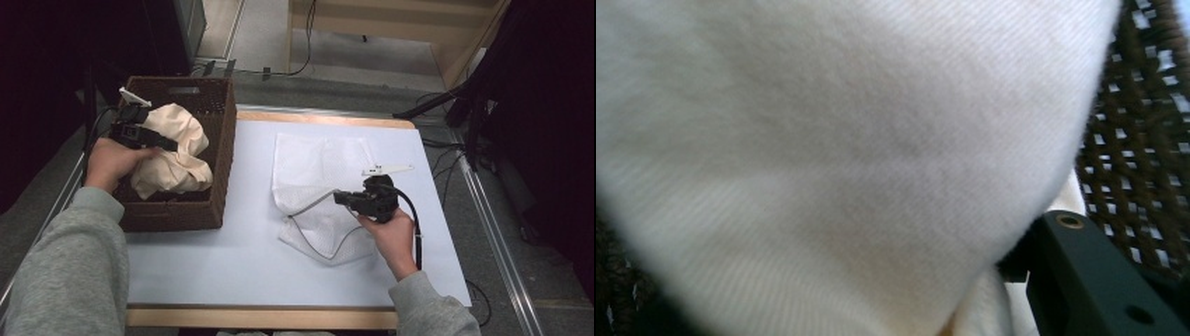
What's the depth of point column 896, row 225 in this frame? approx. 6.3 cm
